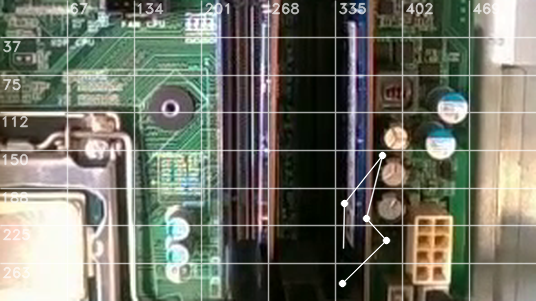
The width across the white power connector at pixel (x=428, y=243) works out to 1.2 centimetres.
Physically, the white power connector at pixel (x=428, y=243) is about 2.0 centimetres in length.
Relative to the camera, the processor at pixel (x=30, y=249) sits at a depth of 19.0 centimetres.
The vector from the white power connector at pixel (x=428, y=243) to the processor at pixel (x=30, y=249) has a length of 10.4 centimetres.
